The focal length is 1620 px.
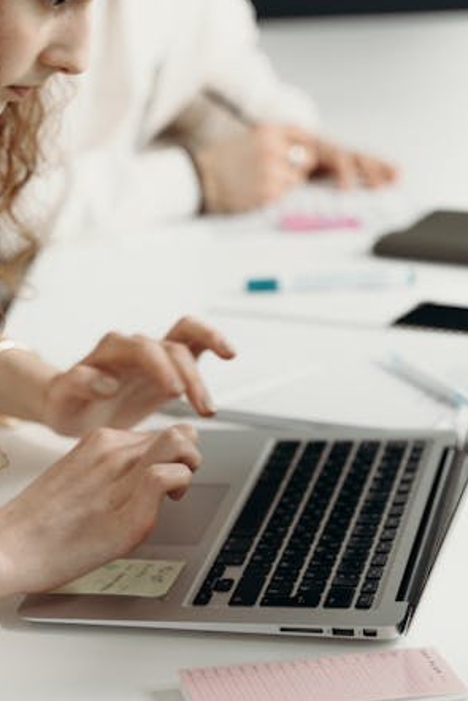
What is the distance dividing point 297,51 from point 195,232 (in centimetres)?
105

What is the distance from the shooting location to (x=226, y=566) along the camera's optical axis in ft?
3.37

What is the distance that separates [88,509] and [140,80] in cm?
124

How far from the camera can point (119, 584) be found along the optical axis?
1.03m

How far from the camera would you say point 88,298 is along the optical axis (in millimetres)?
1667

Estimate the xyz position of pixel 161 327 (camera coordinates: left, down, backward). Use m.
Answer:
(0.07, -0.02, -1.59)

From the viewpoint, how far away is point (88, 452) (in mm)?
1042

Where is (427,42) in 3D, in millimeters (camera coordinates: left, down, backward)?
(-338, -539, -2835)

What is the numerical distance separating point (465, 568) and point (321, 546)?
10cm

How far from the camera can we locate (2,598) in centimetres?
103

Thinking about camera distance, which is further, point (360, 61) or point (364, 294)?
point (360, 61)

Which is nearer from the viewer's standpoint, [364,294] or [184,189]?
[364,294]

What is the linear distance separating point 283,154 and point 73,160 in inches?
11.1

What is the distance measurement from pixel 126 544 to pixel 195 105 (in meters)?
1.47

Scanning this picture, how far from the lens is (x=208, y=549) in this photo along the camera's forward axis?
1060 mm

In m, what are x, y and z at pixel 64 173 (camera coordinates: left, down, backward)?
(0.20, -0.21, -1.88)

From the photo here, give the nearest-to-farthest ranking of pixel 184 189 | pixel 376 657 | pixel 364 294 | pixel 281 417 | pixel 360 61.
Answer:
pixel 376 657 < pixel 281 417 < pixel 364 294 < pixel 184 189 < pixel 360 61

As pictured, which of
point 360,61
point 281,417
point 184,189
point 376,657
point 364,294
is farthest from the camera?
point 360,61

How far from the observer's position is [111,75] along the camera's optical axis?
2.14 m

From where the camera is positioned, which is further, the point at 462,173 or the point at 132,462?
the point at 462,173

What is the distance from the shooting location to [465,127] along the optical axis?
2.27 meters

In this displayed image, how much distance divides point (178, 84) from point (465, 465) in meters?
1.29

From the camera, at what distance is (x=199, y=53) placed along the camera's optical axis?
7.83ft
